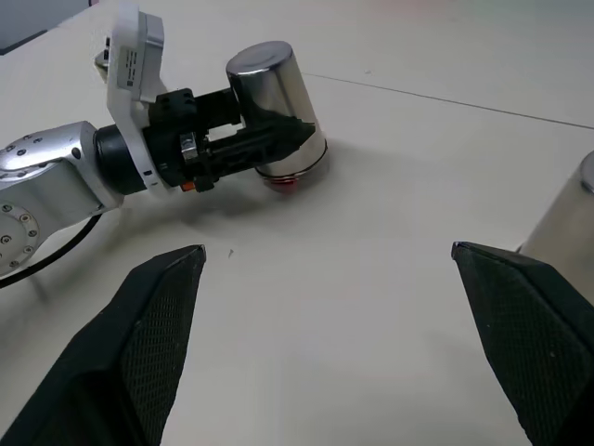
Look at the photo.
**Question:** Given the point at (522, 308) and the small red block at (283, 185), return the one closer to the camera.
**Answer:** point at (522, 308)

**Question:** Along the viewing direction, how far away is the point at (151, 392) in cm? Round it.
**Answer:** 7

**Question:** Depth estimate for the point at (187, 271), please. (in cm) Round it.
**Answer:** 9

